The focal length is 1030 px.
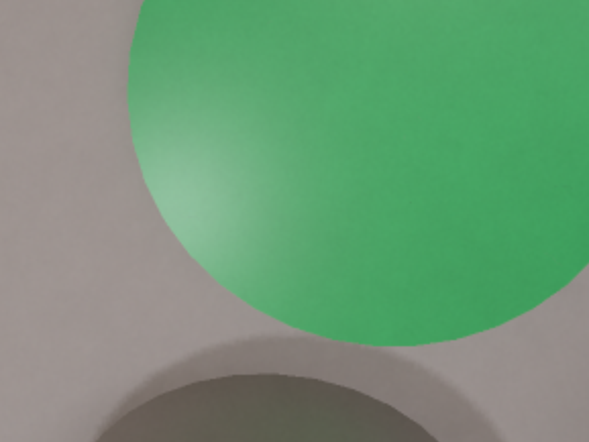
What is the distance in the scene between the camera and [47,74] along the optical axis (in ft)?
0.620

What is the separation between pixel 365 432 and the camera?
0.650 feet

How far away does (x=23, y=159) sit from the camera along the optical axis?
19.6 cm

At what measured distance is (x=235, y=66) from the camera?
181mm

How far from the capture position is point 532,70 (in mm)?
175

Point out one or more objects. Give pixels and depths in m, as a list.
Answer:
- coaster [392,104]: 0.181 m

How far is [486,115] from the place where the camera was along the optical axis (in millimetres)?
180

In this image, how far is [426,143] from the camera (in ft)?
0.600

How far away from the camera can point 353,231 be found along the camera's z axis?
0.191 m
